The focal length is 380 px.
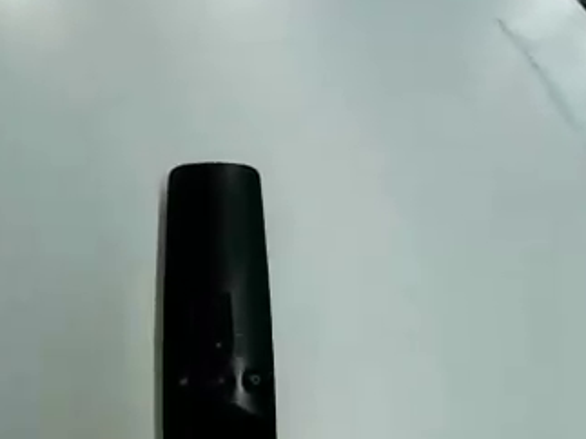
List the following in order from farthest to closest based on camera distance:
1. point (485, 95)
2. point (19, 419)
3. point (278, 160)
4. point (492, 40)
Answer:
point (492, 40) → point (485, 95) → point (278, 160) → point (19, 419)

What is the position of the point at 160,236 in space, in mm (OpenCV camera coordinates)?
(-53, 6, 147)

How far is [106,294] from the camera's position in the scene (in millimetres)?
132

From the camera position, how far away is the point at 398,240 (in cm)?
16.8

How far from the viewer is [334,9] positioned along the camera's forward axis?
0.845 feet

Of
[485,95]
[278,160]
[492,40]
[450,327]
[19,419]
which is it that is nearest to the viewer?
[19,419]

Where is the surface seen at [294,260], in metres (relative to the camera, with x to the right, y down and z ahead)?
(0.001, 0.016, 0.154)

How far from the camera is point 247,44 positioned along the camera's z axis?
0.711 ft

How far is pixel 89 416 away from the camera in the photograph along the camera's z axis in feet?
0.357

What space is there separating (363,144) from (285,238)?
7.0cm

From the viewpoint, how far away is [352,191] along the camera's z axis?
17.6cm

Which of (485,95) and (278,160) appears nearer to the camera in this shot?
(278,160)

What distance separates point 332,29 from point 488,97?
0.119m

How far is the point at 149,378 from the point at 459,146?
20.1 centimetres

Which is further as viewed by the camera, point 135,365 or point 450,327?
point 450,327

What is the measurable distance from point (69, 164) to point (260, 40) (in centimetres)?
13.6

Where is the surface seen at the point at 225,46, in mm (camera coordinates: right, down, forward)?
(-35, -106, 213)

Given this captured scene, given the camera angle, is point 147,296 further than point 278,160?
No

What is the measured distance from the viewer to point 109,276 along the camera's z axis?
0.135 m

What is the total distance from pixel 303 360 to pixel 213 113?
12.4 centimetres

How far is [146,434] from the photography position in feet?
0.363

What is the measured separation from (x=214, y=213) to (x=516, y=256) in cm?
15.7

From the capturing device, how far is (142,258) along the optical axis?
142 millimetres
